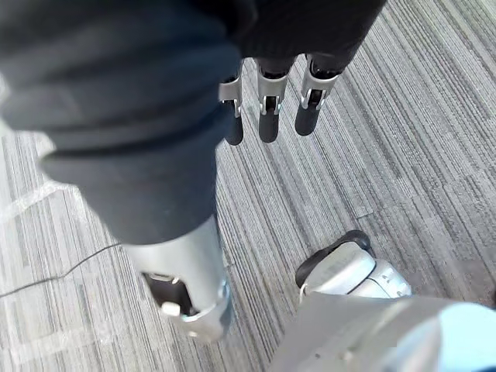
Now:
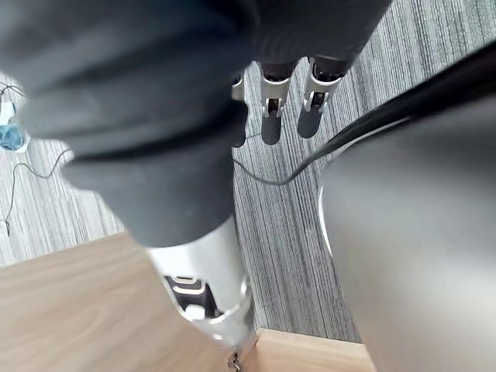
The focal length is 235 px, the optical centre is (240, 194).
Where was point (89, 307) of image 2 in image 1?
out of view
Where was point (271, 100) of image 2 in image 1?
on the gripper
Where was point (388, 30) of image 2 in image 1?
[311, 182]
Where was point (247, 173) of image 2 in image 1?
hidden
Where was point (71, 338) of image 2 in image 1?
out of view
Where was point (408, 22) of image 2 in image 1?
[325, 176]
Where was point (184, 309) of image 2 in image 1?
on the gripper
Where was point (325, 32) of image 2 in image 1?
on the gripper
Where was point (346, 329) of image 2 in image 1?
out of view
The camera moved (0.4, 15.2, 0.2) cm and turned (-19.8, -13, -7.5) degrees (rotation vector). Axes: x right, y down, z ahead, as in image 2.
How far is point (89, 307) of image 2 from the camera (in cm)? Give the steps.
Same point in image 1: out of view, so can't triangulate
Estimated depth ≈ 39.7 cm
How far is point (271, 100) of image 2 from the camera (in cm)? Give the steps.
Same point in image 1: it moves with the camera, so can't triangulate
Estimated depth ≈ 15.9 cm
